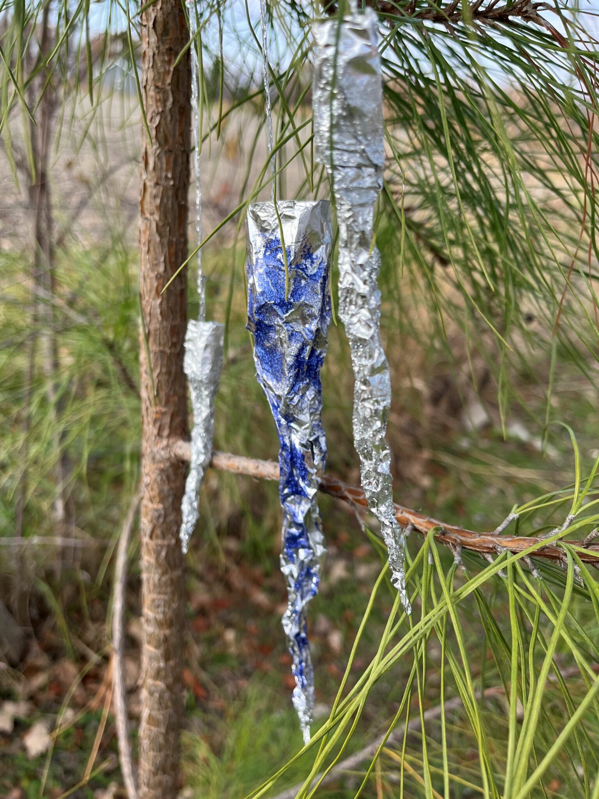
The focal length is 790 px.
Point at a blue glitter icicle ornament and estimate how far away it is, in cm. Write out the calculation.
Position in the image: (295, 396)
Edge pixels: (287, 205), (307, 740)
Span in the image = sqrt((307 - 287)**2 + (740 - 205)**2) = 535 px
Physical span ~ 18.0 cm
Distance from the camera = focal length * physical span / span in the image = 790 * 18.0 / 535 = 26.6 cm
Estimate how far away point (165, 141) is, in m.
0.299
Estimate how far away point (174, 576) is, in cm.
36.3
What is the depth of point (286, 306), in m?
0.253
